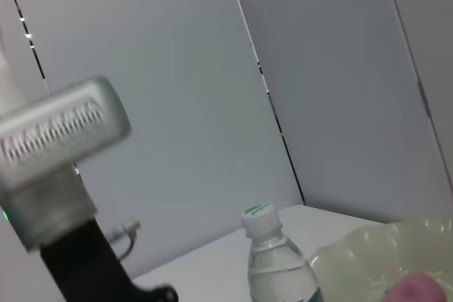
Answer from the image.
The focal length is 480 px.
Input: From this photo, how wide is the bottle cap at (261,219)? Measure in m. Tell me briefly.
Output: The real-world width of the bottle cap at (261,219) is close to 0.031 meters.
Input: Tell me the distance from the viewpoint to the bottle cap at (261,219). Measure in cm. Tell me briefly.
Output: The bottle cap at (261,219) appears at a camera distance of 40.9 centimeters.
